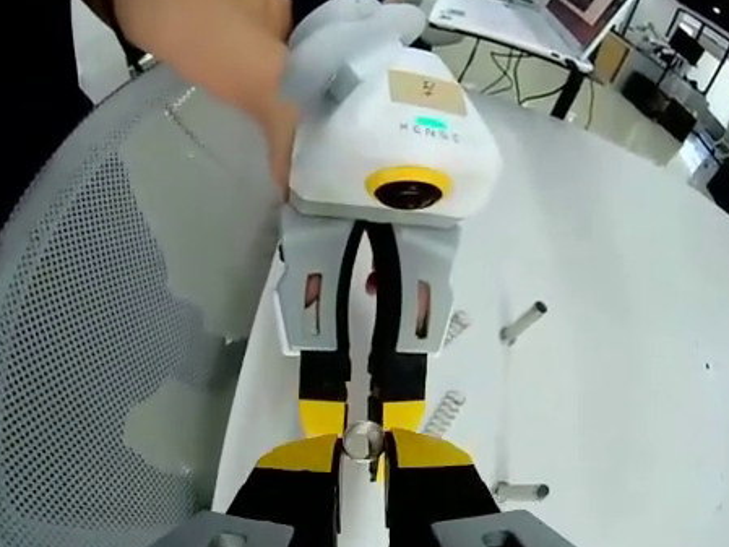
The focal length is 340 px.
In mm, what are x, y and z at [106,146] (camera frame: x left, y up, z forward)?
(163, 83, 163)

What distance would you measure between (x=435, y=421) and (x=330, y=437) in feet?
0.502

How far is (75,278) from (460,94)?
0.691 feet

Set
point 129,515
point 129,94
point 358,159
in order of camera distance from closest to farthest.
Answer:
point 358,159 < point 129,515 < point 129,94

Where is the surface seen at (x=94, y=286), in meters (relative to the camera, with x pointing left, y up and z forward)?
(0.160, -0.006, 0.159)

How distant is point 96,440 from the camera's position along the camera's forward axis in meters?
0.137

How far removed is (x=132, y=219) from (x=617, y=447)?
445mm

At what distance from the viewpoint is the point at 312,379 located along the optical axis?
14.2cm

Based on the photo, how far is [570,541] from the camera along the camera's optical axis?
18.1 cm

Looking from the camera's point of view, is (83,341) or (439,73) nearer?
(439,73)

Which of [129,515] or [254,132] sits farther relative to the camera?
[254,132]

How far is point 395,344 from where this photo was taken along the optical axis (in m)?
0.151

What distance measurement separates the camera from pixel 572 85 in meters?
0.570

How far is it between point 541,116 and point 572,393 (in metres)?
0.517

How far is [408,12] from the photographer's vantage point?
96mm

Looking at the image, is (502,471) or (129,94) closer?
(129,94)

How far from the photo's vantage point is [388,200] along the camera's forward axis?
11.0cm

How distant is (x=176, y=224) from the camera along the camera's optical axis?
0.228 meters

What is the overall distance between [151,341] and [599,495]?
387 mm

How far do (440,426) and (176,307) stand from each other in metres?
0.214

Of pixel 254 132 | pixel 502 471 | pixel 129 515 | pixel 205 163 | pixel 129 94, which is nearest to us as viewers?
pixel 129 515

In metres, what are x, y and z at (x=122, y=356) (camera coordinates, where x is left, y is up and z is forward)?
(0.152, -0.051, 0.173)

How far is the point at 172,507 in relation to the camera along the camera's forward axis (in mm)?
174
